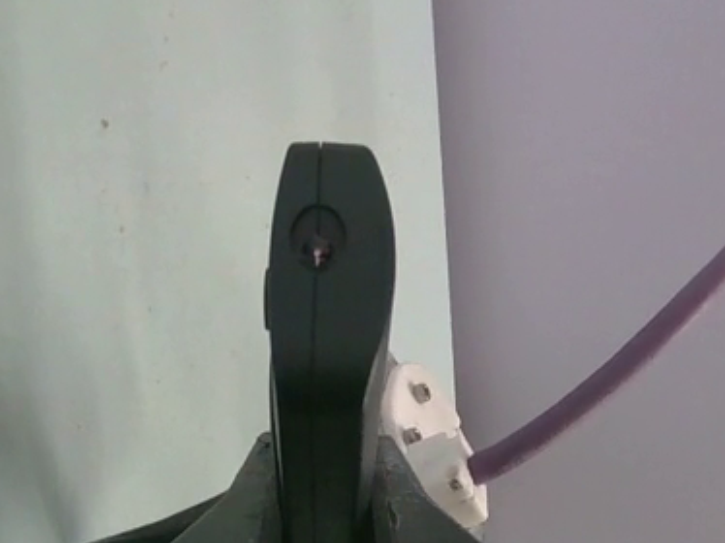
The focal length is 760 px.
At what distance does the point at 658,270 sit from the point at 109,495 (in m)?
0.644

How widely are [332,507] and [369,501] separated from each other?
0.048 feet

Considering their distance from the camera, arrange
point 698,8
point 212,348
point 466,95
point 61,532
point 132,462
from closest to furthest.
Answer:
point 61,532 < point 132,462 < point 212,348 < point 698,8 < point 466,95

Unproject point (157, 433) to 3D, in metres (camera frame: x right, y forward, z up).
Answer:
(-0.099, 0.358, -0.078)

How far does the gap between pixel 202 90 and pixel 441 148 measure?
509mm

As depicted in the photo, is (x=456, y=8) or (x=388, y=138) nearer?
(x=388, y=138)

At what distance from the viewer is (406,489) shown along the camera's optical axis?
0.375ft

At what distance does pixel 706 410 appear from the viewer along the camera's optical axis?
77.8 cm

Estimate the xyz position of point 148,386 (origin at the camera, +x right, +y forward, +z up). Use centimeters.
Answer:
(-10.2, 35.4, -5.5)

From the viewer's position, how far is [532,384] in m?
0.854

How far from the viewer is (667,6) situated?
0.802 metres

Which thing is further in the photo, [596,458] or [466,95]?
[466,95]

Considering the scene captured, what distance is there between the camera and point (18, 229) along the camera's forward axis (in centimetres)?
29.2

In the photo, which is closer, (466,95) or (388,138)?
(388,138)

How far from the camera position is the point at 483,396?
0.875m

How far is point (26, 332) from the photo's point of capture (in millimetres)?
290

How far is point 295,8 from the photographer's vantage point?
0.533 metres

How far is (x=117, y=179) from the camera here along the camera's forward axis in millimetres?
349

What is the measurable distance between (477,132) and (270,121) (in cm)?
44.0

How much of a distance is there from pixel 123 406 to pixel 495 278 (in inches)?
23.44

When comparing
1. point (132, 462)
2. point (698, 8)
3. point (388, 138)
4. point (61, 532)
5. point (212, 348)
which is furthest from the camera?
point (698, 8)

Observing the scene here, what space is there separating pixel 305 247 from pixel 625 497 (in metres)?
0.820

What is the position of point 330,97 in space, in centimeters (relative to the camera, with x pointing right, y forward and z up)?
(-2.4, 57.3, 12.7)
